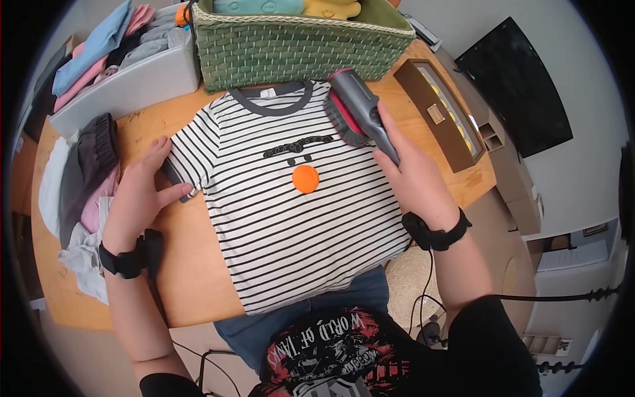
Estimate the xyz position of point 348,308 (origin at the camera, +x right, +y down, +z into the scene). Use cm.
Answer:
(4.7, 22.0, 34.3)

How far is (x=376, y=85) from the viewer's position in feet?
1.449

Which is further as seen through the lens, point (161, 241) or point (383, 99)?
point (383, 99)

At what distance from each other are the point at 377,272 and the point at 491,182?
0.515m

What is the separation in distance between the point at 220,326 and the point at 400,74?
30.51 inches

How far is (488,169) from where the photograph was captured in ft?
1.725

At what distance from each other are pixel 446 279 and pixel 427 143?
31.3cm

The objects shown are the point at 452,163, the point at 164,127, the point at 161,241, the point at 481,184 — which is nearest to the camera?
the point at 161,241

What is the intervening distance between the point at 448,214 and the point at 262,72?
356mm

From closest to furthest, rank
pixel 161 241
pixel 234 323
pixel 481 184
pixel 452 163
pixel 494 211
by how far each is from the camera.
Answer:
pixel 161 241, pixel 234 323, pixel 452 163, pixel 481 184, pixel 494 211

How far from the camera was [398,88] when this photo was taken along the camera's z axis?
1.489ft

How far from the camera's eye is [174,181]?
0.252m

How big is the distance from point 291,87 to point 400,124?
261mm

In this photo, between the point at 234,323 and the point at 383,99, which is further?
the point at 383,99

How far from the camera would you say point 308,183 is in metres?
0.310

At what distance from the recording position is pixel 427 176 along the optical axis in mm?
238

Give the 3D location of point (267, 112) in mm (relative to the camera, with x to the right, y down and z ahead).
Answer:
(-97, -139, 323)

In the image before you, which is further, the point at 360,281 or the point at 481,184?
the point at 481,184

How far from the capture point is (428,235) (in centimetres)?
25.4

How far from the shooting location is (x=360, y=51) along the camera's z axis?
0.302 meters

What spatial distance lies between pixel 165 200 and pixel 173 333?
0.962m

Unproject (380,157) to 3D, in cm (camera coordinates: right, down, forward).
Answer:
(8.4, -5.2, 28.8)

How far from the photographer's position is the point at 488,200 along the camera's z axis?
49.62 inches
